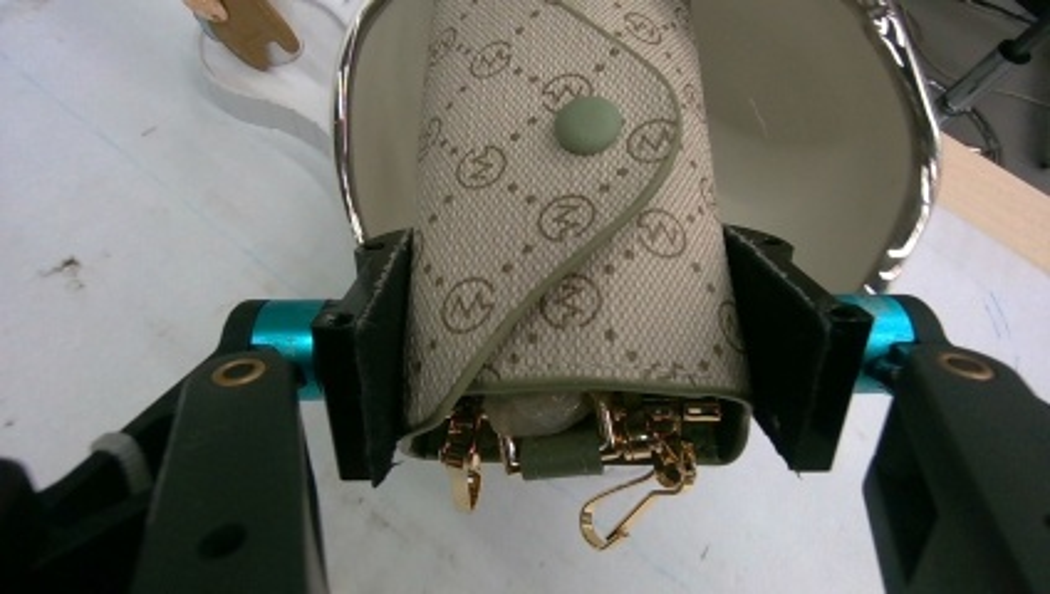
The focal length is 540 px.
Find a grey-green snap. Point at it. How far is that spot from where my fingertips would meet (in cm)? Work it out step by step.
Where the fingertips would meet: at (566, 327), depth ≈ 11.2 cm
Grey-green snap: at (588, 120), depth ≈ 9.3 cm
Forward = object depth − fingertip depth = 9.3 − 11.2 = -1.9 cm
Right of the fingertips ≈ 0.2 cm
Down from the fingertips ≈ -3.7 cm
Distance = √(forward² + right² + down²) = √((-1.9)² + 0.2² + (-3.7)²) = 4.2 cm
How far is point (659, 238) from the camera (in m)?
0.090
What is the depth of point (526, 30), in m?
0.106
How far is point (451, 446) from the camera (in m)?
0.090
